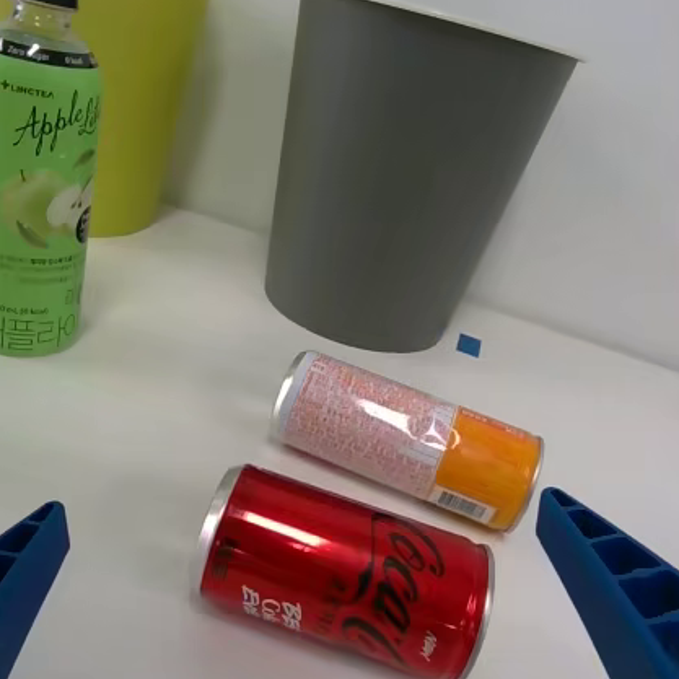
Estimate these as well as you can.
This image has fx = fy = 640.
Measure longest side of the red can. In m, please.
Roughly 0.105 meters
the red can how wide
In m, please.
Roughly 0.053 meters
